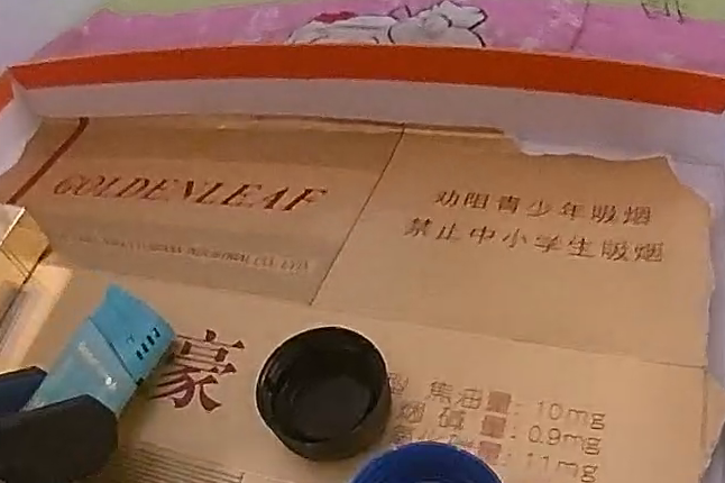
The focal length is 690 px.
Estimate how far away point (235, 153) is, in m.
0.235
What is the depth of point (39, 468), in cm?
13.1
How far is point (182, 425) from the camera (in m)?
0.164
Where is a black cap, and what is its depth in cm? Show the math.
Pixel: (321, 390)
Endpoints: (256, 393), (391, 393)
Size in pixels = 391 - 256 = 135 px
True size: about 3.2 cm
Depth = focal length * true size / size in pixels = 690 * 3.2 / 135 = 16.4 cm
